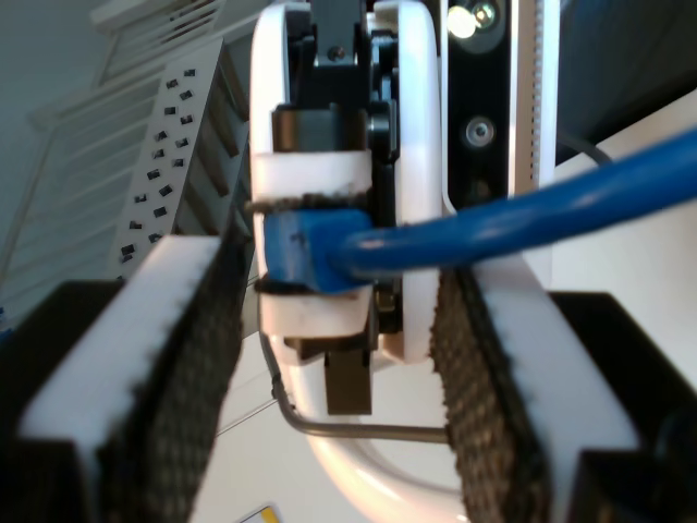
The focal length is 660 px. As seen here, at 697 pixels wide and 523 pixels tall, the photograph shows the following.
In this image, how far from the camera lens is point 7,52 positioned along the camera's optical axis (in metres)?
3.080

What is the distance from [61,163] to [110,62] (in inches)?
20.85

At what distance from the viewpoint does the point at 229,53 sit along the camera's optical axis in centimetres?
325.8

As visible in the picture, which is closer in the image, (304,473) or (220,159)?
(304,473)

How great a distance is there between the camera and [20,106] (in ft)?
10.081

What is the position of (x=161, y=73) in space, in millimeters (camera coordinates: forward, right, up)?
(3129, -911, 870)

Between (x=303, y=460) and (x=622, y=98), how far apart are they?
3.752ft

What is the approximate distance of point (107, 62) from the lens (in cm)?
313.1

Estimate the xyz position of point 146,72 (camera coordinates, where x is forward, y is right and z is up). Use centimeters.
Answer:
(313.2, -98.4, 87.6)

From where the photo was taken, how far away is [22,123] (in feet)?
10.062

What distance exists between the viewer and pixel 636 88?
159.1cm

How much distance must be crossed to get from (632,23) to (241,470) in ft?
4.111

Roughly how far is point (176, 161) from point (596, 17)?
85.71 inches

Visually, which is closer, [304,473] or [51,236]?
[304,473]

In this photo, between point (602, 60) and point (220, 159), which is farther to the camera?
point (220, 159)

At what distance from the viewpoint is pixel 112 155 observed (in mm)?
3053

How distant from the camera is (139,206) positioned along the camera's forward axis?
2.892 meters

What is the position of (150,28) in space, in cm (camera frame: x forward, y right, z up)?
(317.2, -97.5, 109.3)

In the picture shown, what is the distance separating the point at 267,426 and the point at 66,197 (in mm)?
1936

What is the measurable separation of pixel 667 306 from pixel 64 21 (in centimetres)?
286.8

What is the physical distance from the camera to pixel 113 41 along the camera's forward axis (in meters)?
3.148
